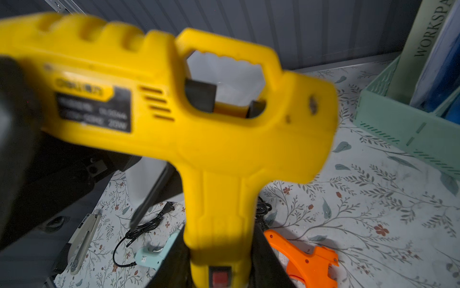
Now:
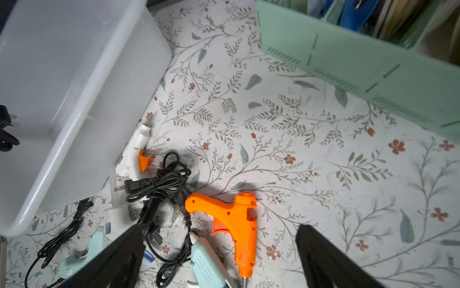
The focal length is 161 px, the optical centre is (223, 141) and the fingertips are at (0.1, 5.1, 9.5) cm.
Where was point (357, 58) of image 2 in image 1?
out of view
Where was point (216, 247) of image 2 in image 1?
out of view
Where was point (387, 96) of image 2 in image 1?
out of view
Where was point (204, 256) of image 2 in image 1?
out of view
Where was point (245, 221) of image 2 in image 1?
[326, 278]
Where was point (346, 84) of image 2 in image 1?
[456, 172]
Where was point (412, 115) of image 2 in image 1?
out of view
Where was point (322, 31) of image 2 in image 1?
[430, 122]
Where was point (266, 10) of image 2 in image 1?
[369, 97]
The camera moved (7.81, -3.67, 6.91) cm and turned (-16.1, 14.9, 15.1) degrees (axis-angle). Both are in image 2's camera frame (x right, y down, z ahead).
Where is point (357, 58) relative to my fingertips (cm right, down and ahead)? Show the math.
In image 1: out of view, so can't triangulate
Estimated depth ~ 17.8 cm
Right of the camera ~ 14.9 cm
Down from the camera ~ -8.5 cm
Offset = (right, down, depth) - fingertips = (14.9, -8.5, 17.8) - (0.1, 5.1, 9.5) = (14.8, -13.6, 8.3) cm
Would closing now pinch that exact spot? no
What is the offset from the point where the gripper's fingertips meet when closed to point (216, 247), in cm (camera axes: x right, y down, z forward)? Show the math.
In image 1: out of view, so can't triangulate
Estimated depth ~ 26.2 cm
Right of the camera ~ -1.0 cm
Down from the camera ~ 16.1 cm
Offset = (right, down, depth) - fingertips = (-1.0, 16.1, 26.2) - (0.1, 5.1, 9.5) = (-1.1, 11.0, 16.7) cm
Would closing now pinch that exact spot? no
